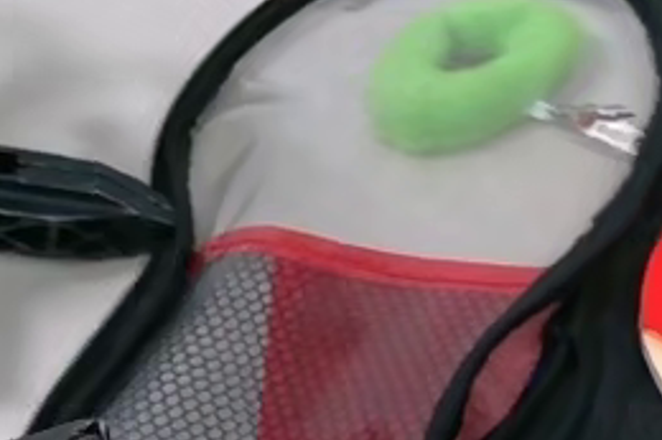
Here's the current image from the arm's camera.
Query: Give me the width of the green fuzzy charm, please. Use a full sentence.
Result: The width of the green fuzzy charm is 7.7 cm.
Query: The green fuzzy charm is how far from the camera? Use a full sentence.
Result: By my estimate, the green fuzzy charm is 33.0 cm from the camera.
